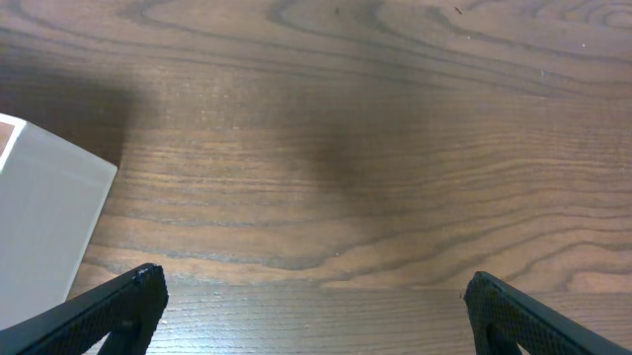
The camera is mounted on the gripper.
**What's the camera's distance to the spot at (33, 303)? (in centimetres) Reply in plain English.**
As far as I can tell, the spot at (33, 303) is 21.2 cm from the camera.

**farther from camera: the spot at (92, 238) than the spot at (586, 157)? Reply YES or NO.**
NO

**Please report the distance between the lens and the spot at (400, 46). (in centimetres) Reply in plain English.**
The spot at (400, 46) is at a depth of 32.4 cm.

**Which one is deeper in the image, the spot at (339, 119) or the spot at (562, 37)? Reply in plain English.**
Of the spot at (562, 37) and the spot at (339, 119), the one sitting further away is the spot at (562, 37).

**Give me the depth of the spot at (476, 249). (in centimetres) Reply in plain English.**
The spot at (476, 249) has a depth from the camera of 28.3 cm.

